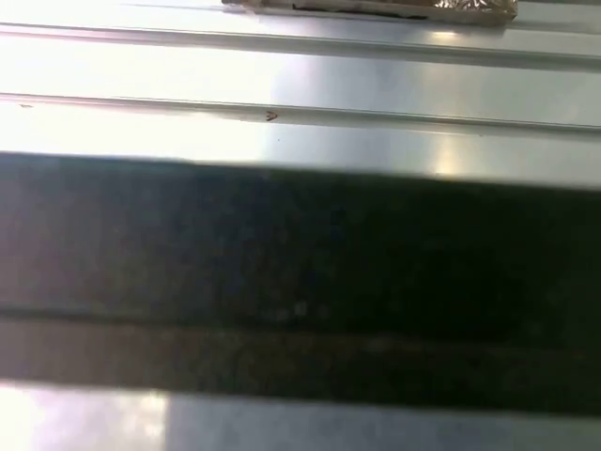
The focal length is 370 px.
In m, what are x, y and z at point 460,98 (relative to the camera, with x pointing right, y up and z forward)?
(0.088, 0.071, 0.201)

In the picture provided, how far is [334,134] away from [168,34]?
0.353ft

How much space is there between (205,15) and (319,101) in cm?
8.0

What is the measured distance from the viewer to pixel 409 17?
20.2cm

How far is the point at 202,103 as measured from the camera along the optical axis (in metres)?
0.202

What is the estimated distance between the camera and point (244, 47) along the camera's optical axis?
0.204m

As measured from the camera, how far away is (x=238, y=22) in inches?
8.01

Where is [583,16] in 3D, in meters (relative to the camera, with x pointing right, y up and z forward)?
(0.158, 0.118, 0.204)

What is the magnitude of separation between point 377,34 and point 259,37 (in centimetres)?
6.5

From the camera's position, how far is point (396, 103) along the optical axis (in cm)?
20.1

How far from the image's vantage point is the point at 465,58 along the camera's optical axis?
20.4 cm

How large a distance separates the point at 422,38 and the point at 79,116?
0.192 m

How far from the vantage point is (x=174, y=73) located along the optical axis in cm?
20.3

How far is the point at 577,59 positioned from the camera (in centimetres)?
20.2

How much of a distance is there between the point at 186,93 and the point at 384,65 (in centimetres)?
10.9

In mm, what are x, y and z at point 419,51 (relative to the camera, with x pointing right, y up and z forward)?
(67, 98, 204)

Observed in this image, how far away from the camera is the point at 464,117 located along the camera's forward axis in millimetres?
200

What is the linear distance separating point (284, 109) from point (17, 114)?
0.479ft
